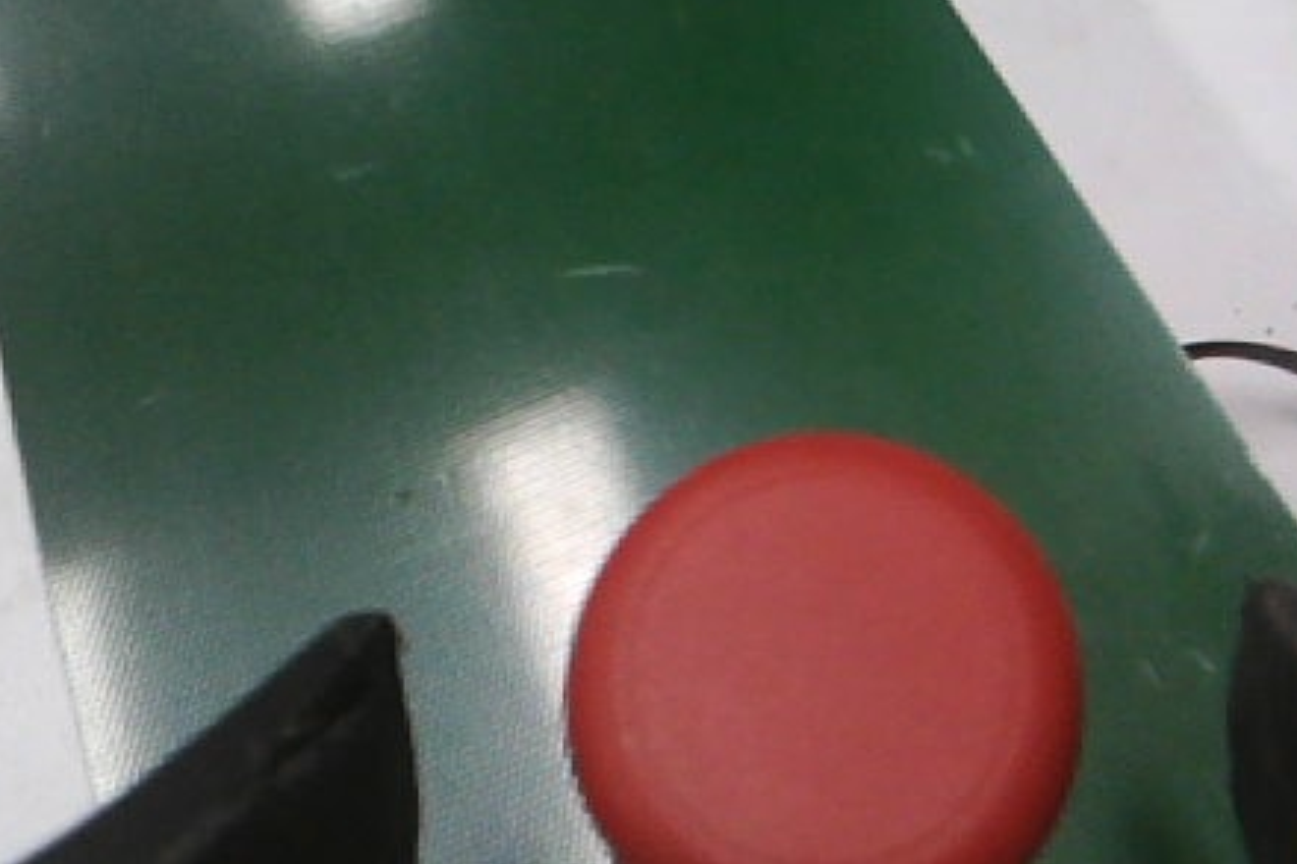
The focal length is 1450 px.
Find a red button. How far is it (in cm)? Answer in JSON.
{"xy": [823, 700], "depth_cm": 11.2}
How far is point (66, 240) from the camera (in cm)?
21.1
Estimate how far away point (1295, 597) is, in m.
0.115
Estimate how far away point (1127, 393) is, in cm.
20.0
